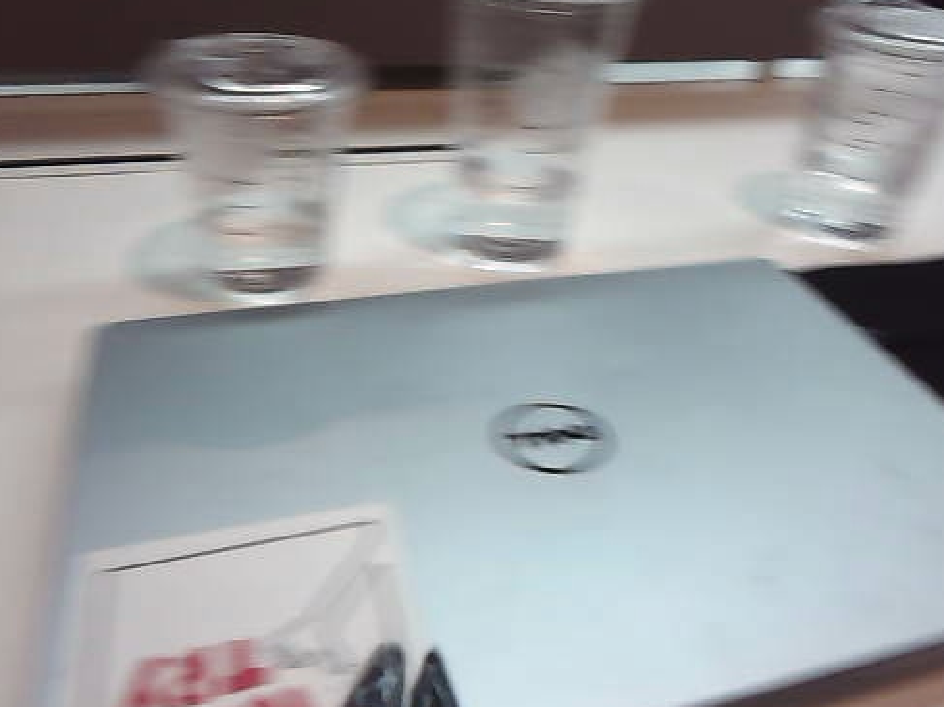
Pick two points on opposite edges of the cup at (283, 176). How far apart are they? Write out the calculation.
Real span ≈ 11.6 cm
Edge pixels: (245, 34), (311, 277)
Span in the image = √((311 − 245)² + (277 − 34)²) = 252 px
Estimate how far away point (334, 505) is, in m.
0.286
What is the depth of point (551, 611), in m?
0.256
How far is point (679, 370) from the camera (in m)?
0.364
